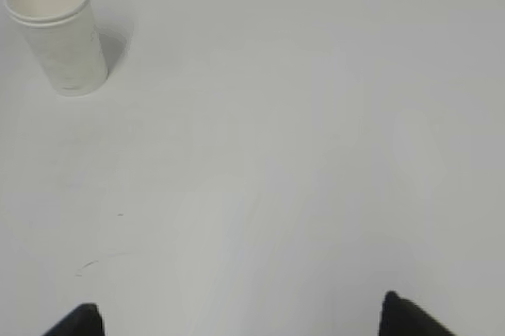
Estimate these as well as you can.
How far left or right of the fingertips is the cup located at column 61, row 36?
Looks like 13.4 centimetres left.
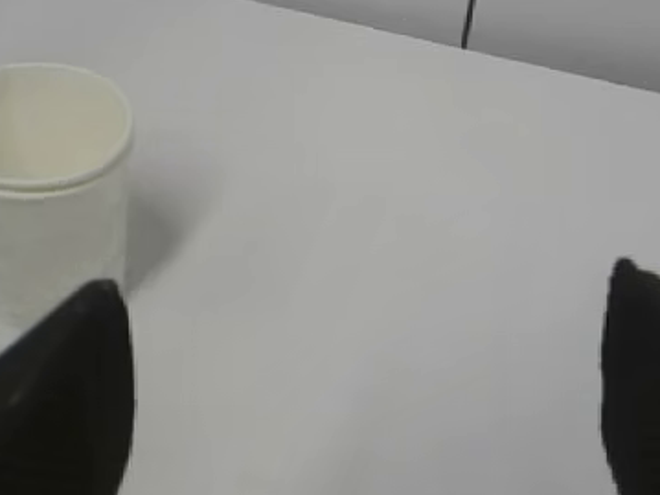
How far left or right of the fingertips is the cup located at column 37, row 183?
Looks like 10.5 centimetres left.
